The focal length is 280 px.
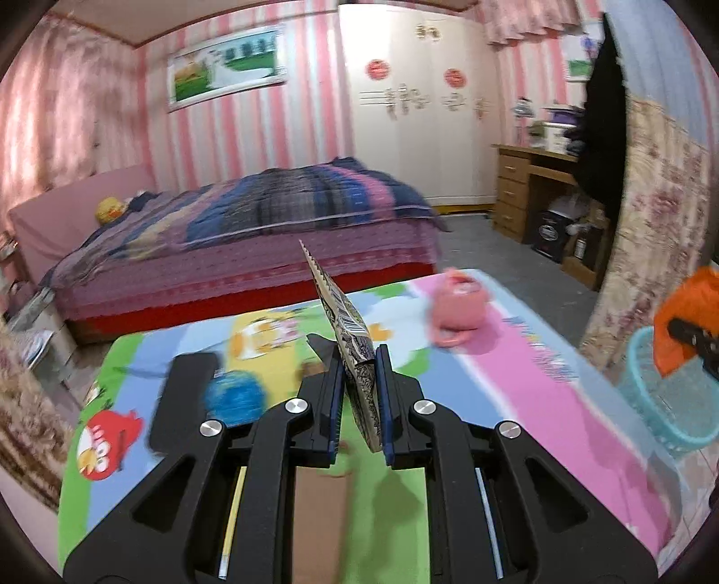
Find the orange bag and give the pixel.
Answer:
[683,315]

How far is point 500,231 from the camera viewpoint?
2097 mm

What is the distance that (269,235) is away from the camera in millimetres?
989

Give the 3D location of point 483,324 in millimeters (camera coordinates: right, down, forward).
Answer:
(174, 54, 361)

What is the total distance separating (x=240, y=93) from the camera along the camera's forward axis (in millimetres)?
2155

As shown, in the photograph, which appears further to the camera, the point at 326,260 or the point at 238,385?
the point at 326,260

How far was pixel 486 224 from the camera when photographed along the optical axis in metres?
2.281

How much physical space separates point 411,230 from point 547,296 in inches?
34.06

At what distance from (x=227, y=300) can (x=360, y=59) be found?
2183 mm

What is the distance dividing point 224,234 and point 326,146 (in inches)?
83.50

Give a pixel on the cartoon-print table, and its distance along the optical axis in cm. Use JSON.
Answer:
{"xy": [517, 395], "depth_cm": 25.2}

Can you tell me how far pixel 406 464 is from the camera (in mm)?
62

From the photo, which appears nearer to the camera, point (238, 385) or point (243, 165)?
point (238, 385)

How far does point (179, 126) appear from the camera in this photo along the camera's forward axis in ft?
7.022

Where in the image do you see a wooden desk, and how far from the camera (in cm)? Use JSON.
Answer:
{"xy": [535, 188], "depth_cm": 164.4}

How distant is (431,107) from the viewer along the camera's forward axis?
208.9 centimetres

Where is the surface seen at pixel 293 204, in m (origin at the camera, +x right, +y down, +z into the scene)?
(-0.254, -0.315, 1.019)

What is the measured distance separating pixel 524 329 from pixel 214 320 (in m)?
0.474

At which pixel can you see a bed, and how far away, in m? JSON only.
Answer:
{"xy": [252, 233], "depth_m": 0.972}

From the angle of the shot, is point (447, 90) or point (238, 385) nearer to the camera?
point (238, 385)

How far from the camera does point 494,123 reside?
223.6 centimetres

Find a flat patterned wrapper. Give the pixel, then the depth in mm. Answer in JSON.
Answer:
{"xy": [346, 323], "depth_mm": 117}
